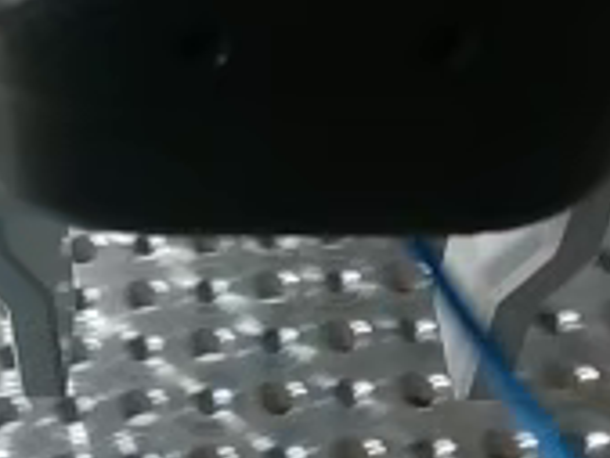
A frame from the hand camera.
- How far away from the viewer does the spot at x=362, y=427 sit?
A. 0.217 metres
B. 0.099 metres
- A
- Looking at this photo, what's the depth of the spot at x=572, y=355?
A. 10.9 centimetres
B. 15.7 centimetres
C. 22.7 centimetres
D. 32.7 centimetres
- C
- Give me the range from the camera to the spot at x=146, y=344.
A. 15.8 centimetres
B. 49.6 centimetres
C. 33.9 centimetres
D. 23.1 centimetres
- D
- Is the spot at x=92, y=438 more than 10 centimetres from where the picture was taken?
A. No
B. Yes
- B
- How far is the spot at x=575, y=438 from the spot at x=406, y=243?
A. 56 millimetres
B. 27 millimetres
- A
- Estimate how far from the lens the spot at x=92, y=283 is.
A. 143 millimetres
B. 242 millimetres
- B
